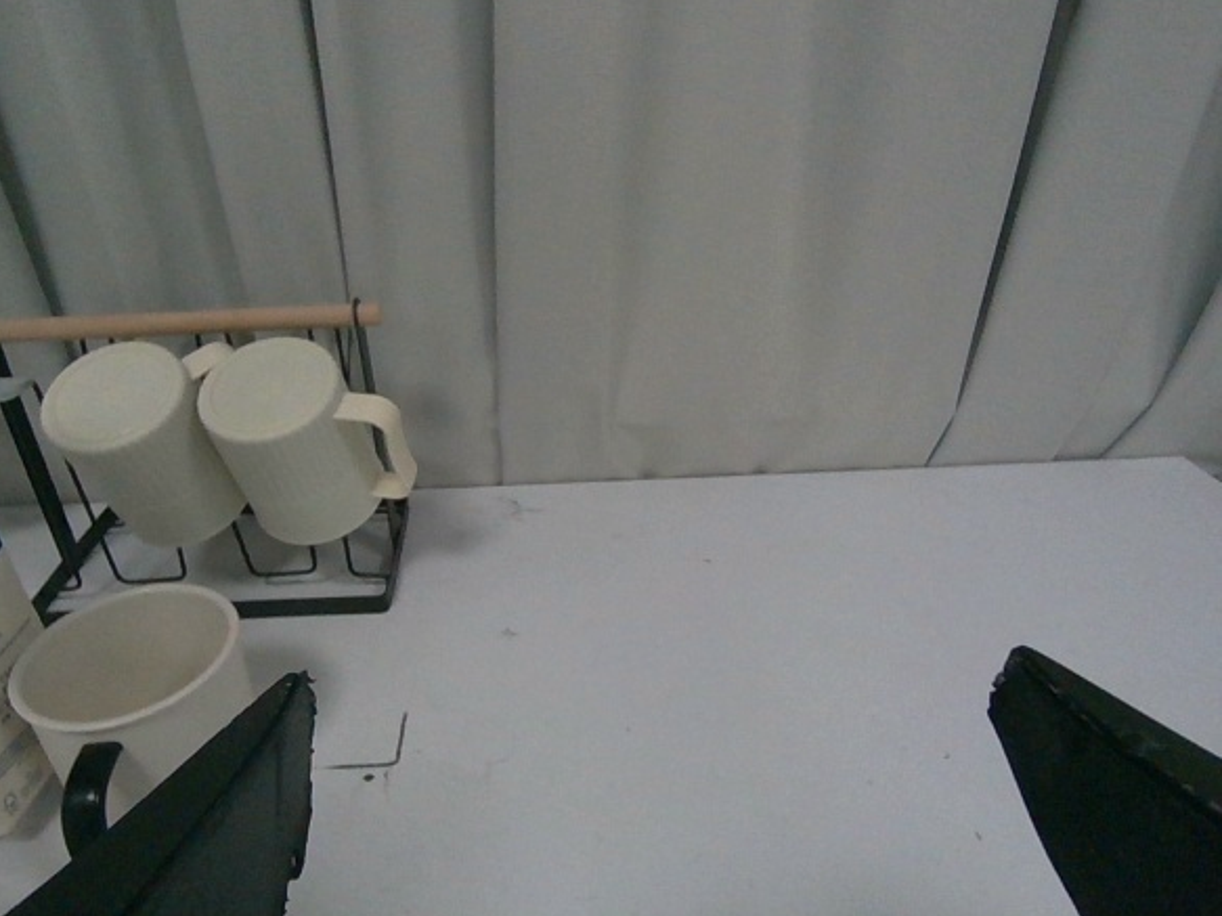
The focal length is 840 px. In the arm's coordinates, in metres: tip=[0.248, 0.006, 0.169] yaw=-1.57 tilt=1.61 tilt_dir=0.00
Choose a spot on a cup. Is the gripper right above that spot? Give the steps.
Cup: pixel (122, 680)
Going straight down, the gripper lands: below the image
Error right in the image: about -0.218 m
Error up in the image: about 0.227 m
Image right, in the arm's axes = (cos(yaw), sin(yaw)) = (cos(-1.57), sin(-1.57)) = (0.001, -1.000)
Image up, in the arm's axes = (-sin(yaw), cos(yaw)) = (1.000, 0.001)
Move = error right * image right + error up * image up = -0.218 * (0.001, -1.000) + 0.227 * (1.000, 0.001) = (0.227, 0.218) m
Goal = tip + move = (0.248, 0.006) + (0.227, 0.218) = (0.475, 0.224) m
Distance to move = sqrt(0.227^2 + 0.218^2) = 0.315 m
Lined up (within 0.02 m)? 0.315 >= 0.02, so no
